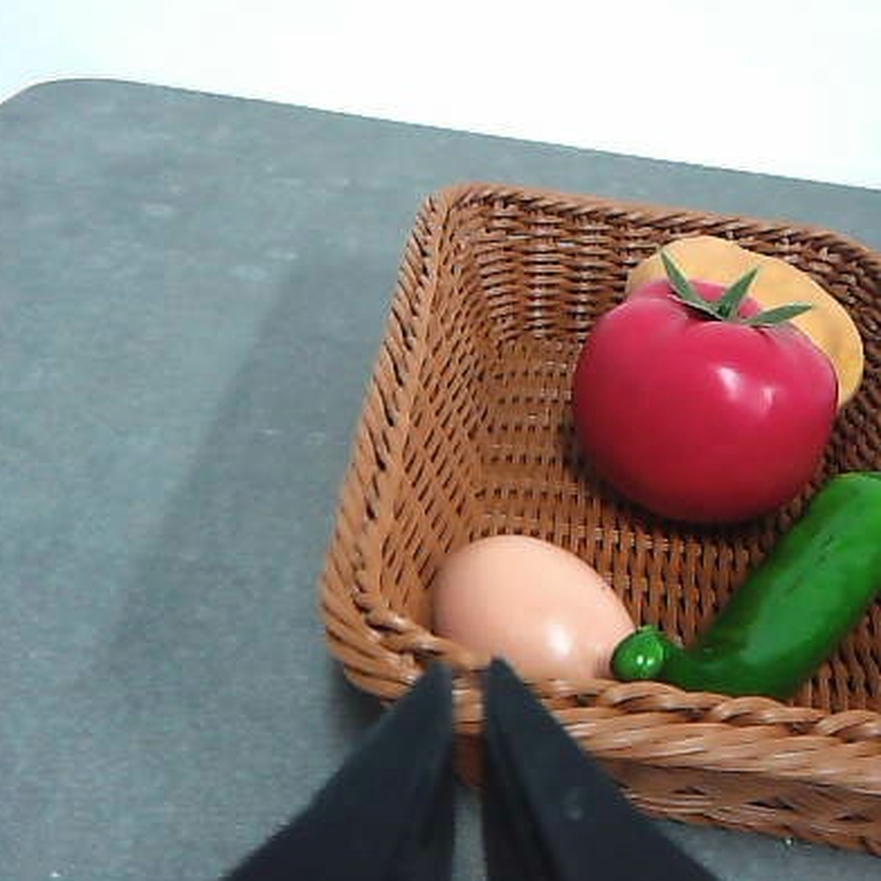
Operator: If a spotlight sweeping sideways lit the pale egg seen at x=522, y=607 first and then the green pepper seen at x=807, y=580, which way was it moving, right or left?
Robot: right
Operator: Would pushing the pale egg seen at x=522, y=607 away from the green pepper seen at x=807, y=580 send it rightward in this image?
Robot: no
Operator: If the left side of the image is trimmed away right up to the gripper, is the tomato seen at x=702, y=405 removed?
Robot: no
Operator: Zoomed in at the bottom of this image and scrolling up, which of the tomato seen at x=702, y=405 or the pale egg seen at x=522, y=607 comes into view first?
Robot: the pale egg
